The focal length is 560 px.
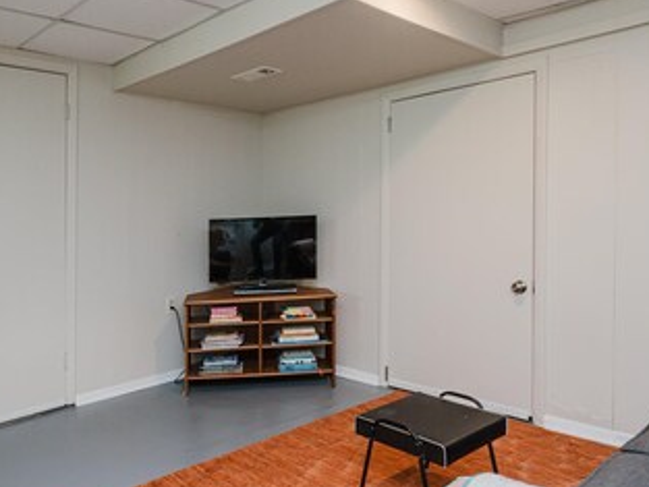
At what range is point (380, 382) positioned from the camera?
438cm

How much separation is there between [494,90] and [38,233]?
3.12m

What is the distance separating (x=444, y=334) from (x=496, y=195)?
101 centimetres

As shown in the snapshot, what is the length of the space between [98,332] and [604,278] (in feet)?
10.6

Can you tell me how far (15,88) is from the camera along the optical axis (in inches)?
131

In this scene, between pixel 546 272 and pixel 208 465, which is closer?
pixel 208 465

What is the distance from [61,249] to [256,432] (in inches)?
69.8

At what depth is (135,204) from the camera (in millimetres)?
4078

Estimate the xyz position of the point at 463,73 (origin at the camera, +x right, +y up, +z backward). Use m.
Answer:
(0.89, 1.14, -3.77)

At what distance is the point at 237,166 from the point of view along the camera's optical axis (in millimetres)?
4859

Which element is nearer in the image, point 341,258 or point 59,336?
point 59,336

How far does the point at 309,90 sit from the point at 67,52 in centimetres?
177

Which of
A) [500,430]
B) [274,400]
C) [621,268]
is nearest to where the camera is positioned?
[500,430]

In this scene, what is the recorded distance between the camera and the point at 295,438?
3347mm

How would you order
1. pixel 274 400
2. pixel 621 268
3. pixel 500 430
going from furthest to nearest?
pixel 274 400 > pixel 621 268 > pixel 500 430

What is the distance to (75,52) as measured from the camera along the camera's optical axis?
137 inches

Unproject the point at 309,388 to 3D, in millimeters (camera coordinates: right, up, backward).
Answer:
(-148, -1071, -4312)

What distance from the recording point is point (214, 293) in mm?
4449

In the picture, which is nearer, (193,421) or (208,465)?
(208,465)

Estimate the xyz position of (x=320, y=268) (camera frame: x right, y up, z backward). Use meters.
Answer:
(-0.07, -0.19, -4.74)

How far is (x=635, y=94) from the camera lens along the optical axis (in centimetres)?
318

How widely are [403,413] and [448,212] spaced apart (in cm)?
161

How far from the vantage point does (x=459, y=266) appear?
3905mm
